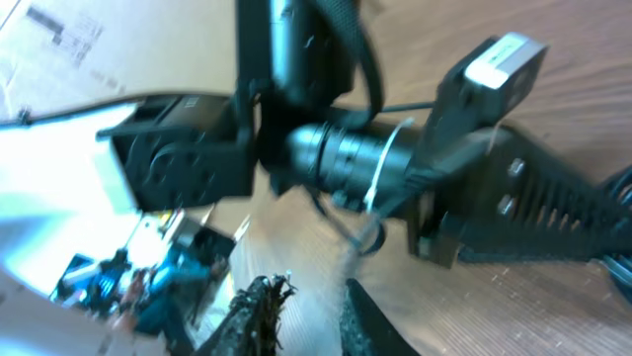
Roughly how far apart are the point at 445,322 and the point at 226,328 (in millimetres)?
269

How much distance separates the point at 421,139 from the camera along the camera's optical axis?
0.14 m

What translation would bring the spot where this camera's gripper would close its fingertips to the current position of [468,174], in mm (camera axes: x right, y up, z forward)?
(72, 36, 53)

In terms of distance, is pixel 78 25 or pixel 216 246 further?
pixel 216 246

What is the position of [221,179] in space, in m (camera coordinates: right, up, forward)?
(-0.052, -0.002, 0.181)

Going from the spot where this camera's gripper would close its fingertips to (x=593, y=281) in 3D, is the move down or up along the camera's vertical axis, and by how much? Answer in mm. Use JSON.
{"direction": "down", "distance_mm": 34}

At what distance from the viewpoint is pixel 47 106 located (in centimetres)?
72.0

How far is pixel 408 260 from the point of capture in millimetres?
348

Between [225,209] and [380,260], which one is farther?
[225,209]

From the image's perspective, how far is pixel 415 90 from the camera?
0.52m

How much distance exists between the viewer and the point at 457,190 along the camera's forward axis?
5.90 inches

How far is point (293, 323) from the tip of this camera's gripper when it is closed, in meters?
0.42

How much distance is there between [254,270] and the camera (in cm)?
69.5

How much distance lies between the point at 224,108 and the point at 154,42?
2.287ft

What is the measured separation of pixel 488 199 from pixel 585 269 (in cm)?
13.6

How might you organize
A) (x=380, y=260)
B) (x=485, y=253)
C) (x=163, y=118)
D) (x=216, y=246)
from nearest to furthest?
(x=485, y=253), (x=163, y=118), (x=380, y=260), (x=216, y=246)

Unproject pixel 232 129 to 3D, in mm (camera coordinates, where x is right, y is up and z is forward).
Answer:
(-49, 29, 194)

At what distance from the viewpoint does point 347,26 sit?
156 mm

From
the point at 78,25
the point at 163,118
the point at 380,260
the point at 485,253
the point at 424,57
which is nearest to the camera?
the point at 485,253

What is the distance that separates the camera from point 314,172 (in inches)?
7.49

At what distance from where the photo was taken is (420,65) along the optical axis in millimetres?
544

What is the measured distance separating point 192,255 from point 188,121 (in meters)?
3.48

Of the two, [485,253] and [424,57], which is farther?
[424,57]

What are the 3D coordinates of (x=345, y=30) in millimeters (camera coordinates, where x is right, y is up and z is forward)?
(16, 72, 157)

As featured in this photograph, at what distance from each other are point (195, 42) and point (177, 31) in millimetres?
45

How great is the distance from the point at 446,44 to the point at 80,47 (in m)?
0.77

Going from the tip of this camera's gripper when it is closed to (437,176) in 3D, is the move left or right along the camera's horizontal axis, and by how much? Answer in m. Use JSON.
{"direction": "right", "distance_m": 0.051}
